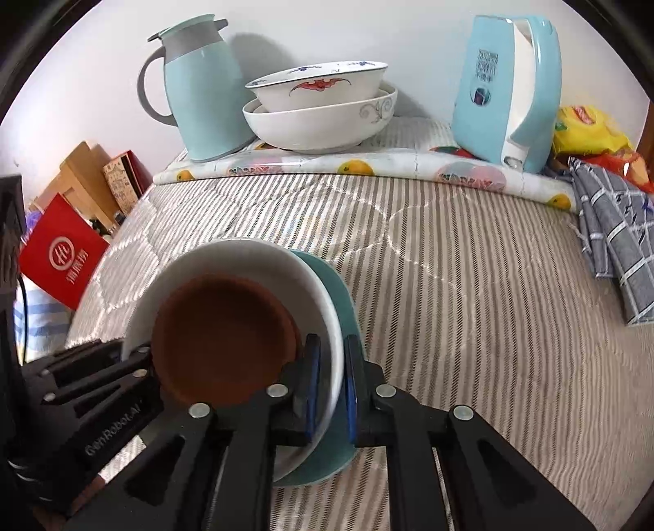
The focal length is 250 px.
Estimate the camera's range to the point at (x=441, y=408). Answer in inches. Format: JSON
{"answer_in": 5.3}
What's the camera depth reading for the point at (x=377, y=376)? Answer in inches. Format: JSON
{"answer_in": 3.5}
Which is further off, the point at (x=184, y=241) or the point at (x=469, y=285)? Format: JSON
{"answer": "point at (x=184, y=241)"}
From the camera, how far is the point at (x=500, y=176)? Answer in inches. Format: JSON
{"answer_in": 8.0}
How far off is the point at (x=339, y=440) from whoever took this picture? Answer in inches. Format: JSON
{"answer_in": 4.0}
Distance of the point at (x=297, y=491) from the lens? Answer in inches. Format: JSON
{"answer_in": 4.5}
